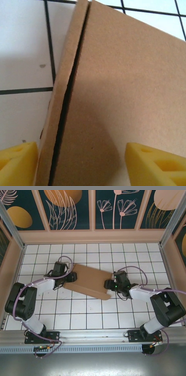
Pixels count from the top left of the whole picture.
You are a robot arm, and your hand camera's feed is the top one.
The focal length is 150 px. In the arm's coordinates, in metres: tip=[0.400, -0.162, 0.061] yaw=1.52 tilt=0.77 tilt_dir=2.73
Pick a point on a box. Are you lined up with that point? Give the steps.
Box: pixel (130, 85)
Where the gripper would land, going straight down: (76, 148)
Offset right in the picture ≈ 0.042 m
Offset up in the picture ≈ 0.046 m
Picture right, in the arm's axes = (cos(yaw), sin(yaw)) = (cos(1.52), sin(1.52)) = (0.051, 0.999)
Picture up, in the arm's axes = (-sin(yaw), cos(yaw)) = (-0.999, 0.051)
Move = offset right * picture right + offset up * picture up = 0.042 * (0.051, 0.999) + 0.046 * (-0.999, 0.051) = (-0.044, 0.044) m
Goal = tip + move = (0.400, -0.162) + (-0.044, 0.044) = (0.356, -0.118) m
Length of the move = sqrt((-0.044)^2 + 0.044^2) = 0.062 m
Lined up (within 0.02 m)? 0.062 >= 0.02, so no
